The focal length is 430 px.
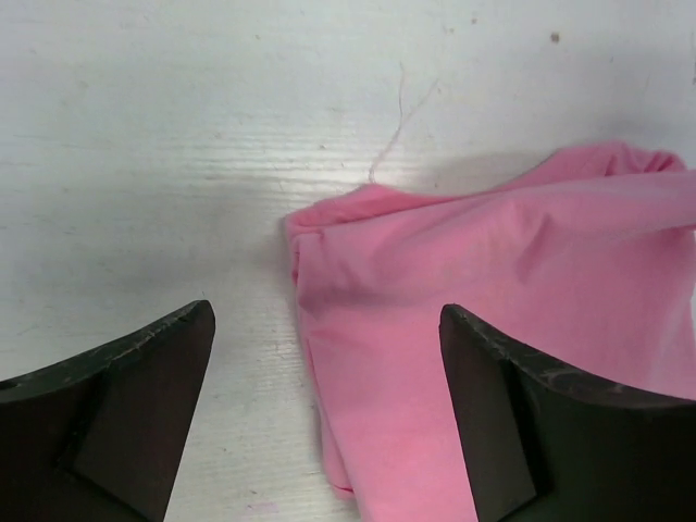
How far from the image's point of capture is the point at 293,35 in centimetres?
22.8

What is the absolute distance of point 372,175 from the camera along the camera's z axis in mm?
249

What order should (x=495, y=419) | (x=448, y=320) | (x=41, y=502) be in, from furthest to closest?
(x=448, y=320) → (x=495, y=419) → (x=41, y=502)

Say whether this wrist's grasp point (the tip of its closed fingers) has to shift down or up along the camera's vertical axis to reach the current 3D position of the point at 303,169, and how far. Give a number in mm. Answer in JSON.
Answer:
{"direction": "up", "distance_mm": 71}

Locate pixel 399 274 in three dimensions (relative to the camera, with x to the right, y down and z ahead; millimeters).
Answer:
(35, 6, 252)

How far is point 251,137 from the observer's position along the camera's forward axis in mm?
232

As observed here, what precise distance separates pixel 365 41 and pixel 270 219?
0.11m

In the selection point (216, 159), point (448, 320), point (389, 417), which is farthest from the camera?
point (389, 417)

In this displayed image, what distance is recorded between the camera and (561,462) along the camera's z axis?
6.7cm

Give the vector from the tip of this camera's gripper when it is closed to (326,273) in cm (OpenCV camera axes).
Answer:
(-0.2, -1.2, 10.1)

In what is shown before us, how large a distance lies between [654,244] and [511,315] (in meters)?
0.11

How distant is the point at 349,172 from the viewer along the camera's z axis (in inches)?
9.68

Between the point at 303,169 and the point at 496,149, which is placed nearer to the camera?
the point at 303,169

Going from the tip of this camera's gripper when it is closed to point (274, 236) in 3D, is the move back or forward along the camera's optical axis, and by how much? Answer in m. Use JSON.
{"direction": "forward", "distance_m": 0.093}

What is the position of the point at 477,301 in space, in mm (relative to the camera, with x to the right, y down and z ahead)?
(88, 23, 270)

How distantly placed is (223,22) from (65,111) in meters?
0.09

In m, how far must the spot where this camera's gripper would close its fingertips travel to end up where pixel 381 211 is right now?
0.12

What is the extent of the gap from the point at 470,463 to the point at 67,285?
213 mm

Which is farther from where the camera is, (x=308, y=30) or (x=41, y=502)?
(x=308, y=30)

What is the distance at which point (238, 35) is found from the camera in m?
0.22

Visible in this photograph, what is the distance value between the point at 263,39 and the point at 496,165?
15.5 centimetres

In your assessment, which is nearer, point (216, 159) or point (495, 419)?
point (495, 419)

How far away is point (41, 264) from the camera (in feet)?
0.72

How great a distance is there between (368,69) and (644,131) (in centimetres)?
19.6

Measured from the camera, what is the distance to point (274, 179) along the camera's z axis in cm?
23.8

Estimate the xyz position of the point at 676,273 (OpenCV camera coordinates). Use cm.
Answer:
(23.6, 0.6, 29.5)

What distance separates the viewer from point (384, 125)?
0.808 feet
